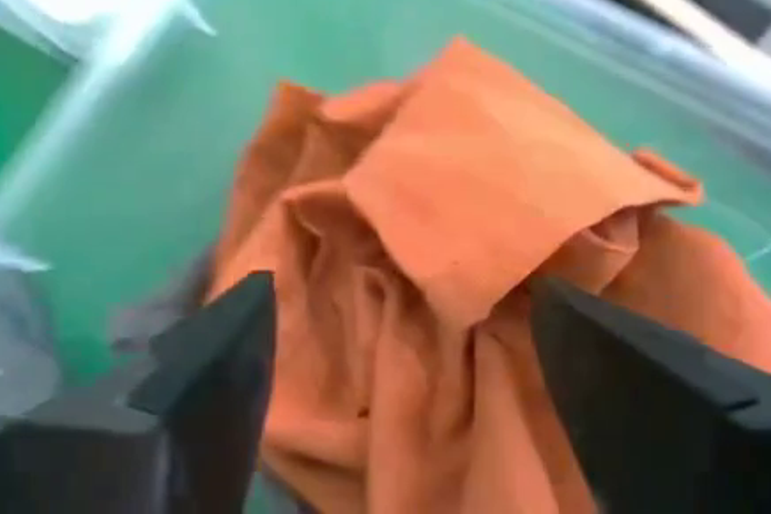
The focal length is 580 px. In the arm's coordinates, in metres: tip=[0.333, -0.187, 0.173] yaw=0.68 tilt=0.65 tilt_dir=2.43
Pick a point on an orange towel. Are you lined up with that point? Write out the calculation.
Orange towel: at (488, 257)
Going straight down, the gripper lands at: (417, 316)
Gap right in the picture ≈ 0.017 m
Gap up in the picture ≈ 0.010 m
Picture right, in the arm's axes = (cos(yaw), sin(yaw)) = (cos(0.68), sin(0.68)) = (0.778, 0.629)
Picture up, in the arm's axes = (-sin(yaw), cos(yaw)) = (-0.629, 0.778)
Move = gap right · picture right + gap up · picture up = 0.017 · (0.778, 0.629) + 0.010 · (-0.629, 0.778) = (0.007, 0.018) m
Target = tip + move = (0.333, -0.187) + (0.007, 0.018) = (0.340, -0.169) m
Length of the move = √(0.007² + 0.018²) = 0.019 m
Lined up (within 0.02 m)? 0.019 < 0.02, so yes
